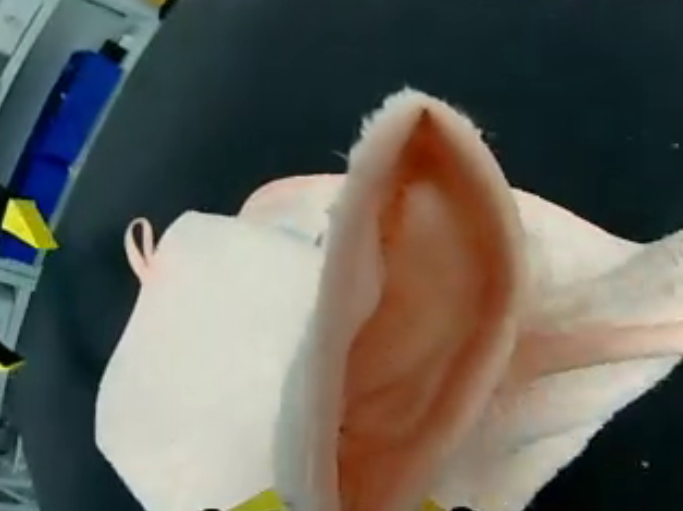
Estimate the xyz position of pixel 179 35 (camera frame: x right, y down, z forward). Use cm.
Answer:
(-20.4, -28.7, 51.5)

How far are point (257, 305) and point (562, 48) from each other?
0.194m

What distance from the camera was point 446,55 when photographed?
0.232m

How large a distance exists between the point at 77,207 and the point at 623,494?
2.109ft

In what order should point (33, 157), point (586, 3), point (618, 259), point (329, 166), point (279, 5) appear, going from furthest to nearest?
point (33, 157) → point (279, 5) → point (329, 166) → point (586, 3) → point (618, 259)

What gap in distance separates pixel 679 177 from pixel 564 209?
0.167 ft

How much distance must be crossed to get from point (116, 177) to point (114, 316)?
0.607 feet

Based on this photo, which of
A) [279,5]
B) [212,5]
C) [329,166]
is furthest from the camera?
[212,5]

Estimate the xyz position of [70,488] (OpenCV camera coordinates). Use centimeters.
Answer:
(-28.0, 22.8, 36.3)

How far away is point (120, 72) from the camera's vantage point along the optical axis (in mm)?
1497

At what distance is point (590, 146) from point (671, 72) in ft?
0.186

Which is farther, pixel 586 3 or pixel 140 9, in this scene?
pixel 140 9

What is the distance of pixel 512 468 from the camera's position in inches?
5.41

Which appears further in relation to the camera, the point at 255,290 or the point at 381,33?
the point at 381,33

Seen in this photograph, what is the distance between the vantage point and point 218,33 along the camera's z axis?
0.432 metres

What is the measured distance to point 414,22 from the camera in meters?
0.258

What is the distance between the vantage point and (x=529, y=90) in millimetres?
193

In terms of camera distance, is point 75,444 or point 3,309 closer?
point 75,444

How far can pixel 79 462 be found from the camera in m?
0.358

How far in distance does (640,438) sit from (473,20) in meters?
0.223

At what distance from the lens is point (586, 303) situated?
0.136 m

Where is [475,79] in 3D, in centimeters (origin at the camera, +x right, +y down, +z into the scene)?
(6.7, -9.1, 21.5)

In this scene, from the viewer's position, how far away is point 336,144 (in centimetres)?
26.1
